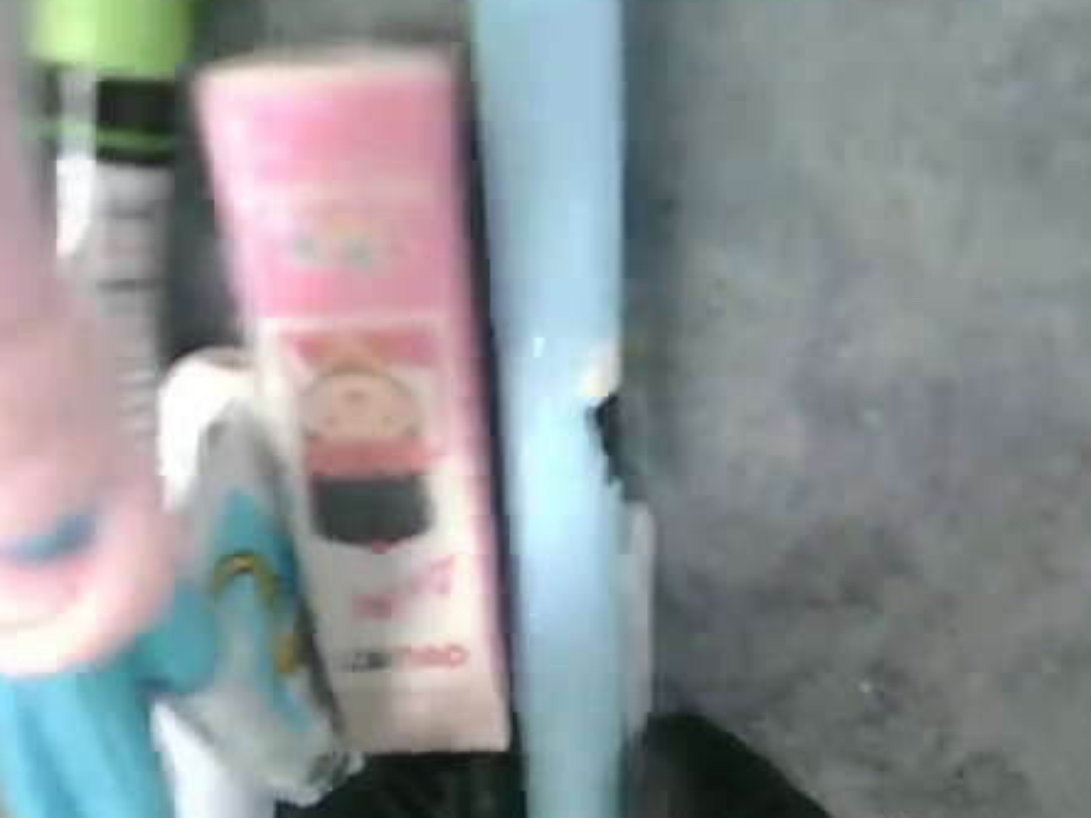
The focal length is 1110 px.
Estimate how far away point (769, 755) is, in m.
0.120
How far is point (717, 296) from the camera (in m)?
0.099
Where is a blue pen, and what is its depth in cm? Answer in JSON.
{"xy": [545, 18], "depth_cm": 8.0}
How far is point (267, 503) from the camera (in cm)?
9.5
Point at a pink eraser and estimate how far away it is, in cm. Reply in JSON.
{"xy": [331, 146], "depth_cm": 7.8}
